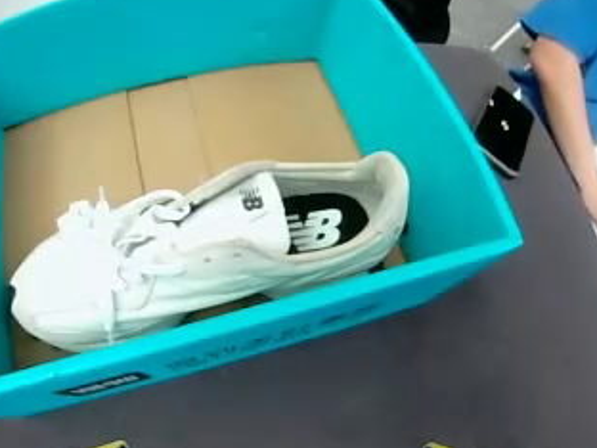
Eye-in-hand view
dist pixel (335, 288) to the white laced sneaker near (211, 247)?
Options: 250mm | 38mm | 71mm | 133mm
71mm
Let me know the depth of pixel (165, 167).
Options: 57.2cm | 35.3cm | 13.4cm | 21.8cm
35.3cm
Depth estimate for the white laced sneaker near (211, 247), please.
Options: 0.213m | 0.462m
0.213m
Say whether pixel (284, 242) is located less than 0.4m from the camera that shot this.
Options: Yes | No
Yes
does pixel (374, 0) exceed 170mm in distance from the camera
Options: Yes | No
Yes
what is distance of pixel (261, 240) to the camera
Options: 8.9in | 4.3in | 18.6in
8.9in
